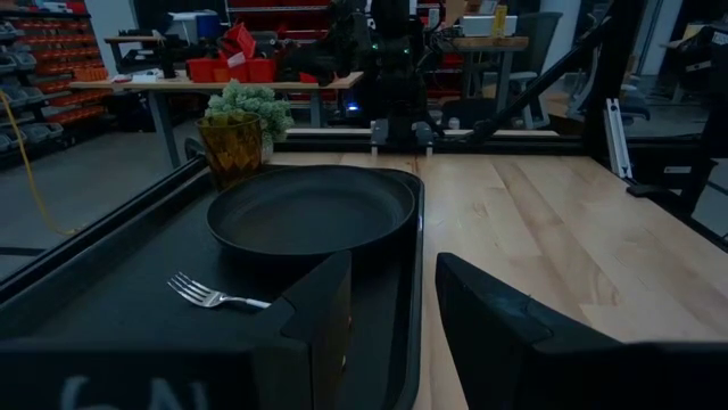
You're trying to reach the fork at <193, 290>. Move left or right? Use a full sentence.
The side of the gripper that the fork at <193, 290> is on is the left.
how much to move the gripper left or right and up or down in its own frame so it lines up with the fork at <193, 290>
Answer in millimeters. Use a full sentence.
To center the fork at <193, 290> on the tool axis, the gripper moves 178 millimeters to the left and 140 millimeters down.
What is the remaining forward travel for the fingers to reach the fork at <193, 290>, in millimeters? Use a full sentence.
The fingertips would come level with the fork at <193, 290> after a forward move of 209 millimeters.
